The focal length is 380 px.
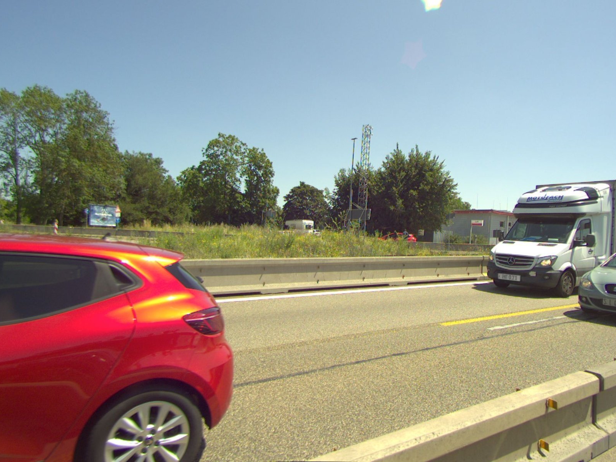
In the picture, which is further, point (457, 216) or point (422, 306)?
point (457, 216)

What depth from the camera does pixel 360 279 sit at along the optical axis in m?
10.4

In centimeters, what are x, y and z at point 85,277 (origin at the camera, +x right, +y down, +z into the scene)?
(-123, 24, 211)

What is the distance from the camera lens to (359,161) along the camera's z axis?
128 ft

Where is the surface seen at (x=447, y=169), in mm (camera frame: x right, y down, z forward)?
(12693, -5341, 34409)

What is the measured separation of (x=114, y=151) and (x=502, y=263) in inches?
2113

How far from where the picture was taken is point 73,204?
6012 centimetres

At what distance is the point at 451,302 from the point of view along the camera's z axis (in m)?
8.24

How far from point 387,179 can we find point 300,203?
1430 inches

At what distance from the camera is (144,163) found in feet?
218

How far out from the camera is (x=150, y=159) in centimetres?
6871

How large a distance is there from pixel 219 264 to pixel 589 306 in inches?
331

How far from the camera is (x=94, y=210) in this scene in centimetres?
5069

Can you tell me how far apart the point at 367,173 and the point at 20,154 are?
4411 cm

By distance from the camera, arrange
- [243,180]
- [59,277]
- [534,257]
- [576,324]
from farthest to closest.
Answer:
[243,180]
[534,257]
[576,324]
[59,277]

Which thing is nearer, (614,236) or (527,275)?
(527,275)

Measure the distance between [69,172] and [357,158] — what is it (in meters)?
40.0

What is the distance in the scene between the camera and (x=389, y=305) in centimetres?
770

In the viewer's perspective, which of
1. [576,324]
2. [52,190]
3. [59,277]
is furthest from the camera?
[52,190]

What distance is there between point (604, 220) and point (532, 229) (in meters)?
1.89

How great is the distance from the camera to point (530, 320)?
21.8 ft

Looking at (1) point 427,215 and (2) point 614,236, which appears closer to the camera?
(2) point 614,236

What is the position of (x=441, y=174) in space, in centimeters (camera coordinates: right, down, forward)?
(1230, -503, 3477)
